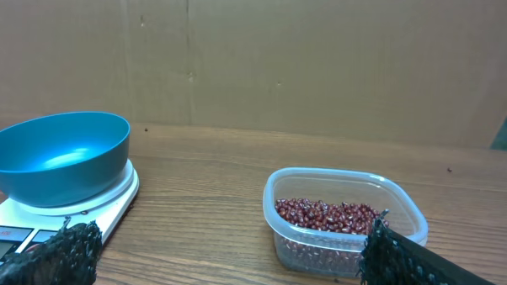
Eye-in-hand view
Left or right of the claw is the scale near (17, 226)?
left
Along the direction of approach, how far does the blue bowl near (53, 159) lie ahead of the tips? (Unit: mm) Digits only.
273
How much lateral travel brings the tool tip in line with the blue bowl? (Unit: mm) Digits only. Positive means left.
267
